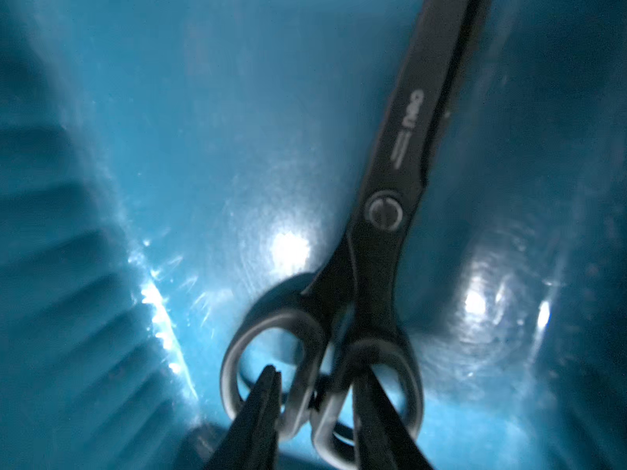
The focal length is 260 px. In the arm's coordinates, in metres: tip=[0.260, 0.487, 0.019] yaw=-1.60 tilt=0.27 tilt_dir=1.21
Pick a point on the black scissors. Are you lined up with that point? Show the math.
Black scissors: pixel (357, 275)
Spot straight below the gripper: (302, 382)
Offset right in the image ≈ 0.016 m
Offset up in the image ≈ 0.042 m
Image right, in the arm's axes = (cos(yaw), sin(yaw)) = (cos(-1.60), sin(-1.60)) = (-0.029, -1.000)
Image up, in the arm's axes = (-sin(yaw), cos(yaw)) = (1.000, -0.029)
Move = offset right × image right + offset up × image up = 0.016 × (-0.029, -1.000) + 0.042 × (1.000, -0.029) = (0.042, -0.017) m
Goal = tip + move = (0.260, 0.487) + (0.042, -0.017) = (0.302, 0.470) m
Length of the move = √(0.042² + (-0.017)²) = 0.045 m
Lined up (within 0.02 m)? 0.045 ≥ 0.02, so no
